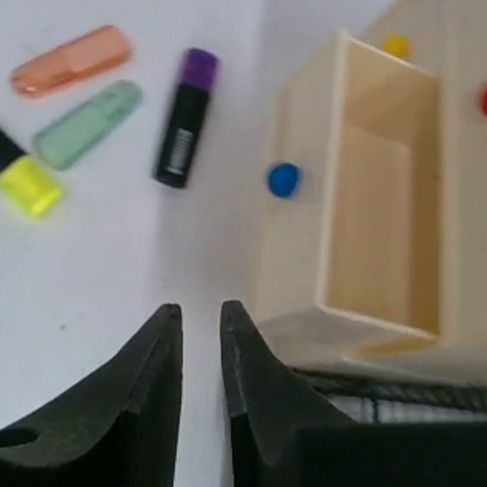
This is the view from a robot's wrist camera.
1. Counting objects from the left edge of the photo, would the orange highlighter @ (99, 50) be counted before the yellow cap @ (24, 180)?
no
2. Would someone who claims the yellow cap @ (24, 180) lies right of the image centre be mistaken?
yes
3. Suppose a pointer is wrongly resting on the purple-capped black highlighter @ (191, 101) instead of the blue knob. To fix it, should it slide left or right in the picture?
right
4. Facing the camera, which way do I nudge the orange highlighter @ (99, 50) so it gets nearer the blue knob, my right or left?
left
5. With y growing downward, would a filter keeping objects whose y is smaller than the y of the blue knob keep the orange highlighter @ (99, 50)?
yes
